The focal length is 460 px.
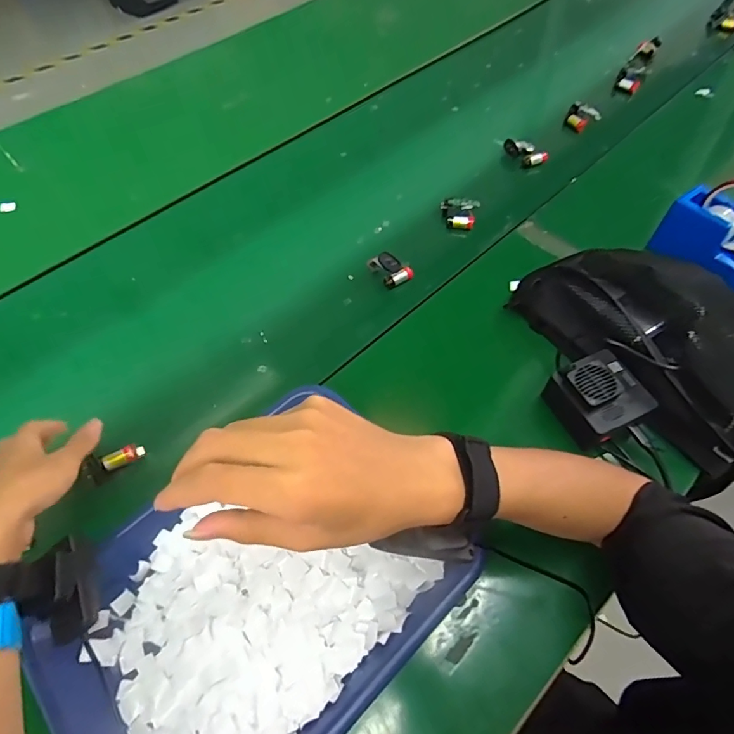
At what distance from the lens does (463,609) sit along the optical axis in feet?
1.325

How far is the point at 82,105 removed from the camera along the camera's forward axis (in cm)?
83.2

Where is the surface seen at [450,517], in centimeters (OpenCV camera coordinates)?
(4.9, 8.8, 27.0)

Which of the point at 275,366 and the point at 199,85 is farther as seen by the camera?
the point at 199,85

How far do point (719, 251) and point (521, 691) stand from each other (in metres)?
0.538

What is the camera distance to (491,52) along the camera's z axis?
0.942m

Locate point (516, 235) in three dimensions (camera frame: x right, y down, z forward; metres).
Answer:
(0.211, -0.185, 0.654)

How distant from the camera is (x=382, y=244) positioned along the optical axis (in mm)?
659

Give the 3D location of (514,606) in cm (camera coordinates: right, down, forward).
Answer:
(12.8, 20.8, 40.3)

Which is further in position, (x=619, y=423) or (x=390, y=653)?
(x=619, y=423)

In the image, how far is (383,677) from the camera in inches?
14.02

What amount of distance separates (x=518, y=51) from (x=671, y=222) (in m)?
0.629

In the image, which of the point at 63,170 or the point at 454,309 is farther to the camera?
the point at 63,170

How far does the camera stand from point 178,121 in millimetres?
824

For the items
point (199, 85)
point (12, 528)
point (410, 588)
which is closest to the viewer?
point (12, 528)

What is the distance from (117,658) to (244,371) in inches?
11.68

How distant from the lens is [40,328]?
0.589 m

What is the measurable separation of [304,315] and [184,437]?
205 mm

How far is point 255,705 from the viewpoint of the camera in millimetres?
358

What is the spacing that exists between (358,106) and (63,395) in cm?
67.3

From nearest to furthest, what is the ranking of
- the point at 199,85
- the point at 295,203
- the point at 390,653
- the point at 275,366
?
the point at 390,653
the point at 275,366
the point at 295,203
the point at 199,85

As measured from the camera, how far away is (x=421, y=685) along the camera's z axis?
37.4 centimetres

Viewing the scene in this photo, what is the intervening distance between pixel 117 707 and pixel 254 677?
4.29 inches
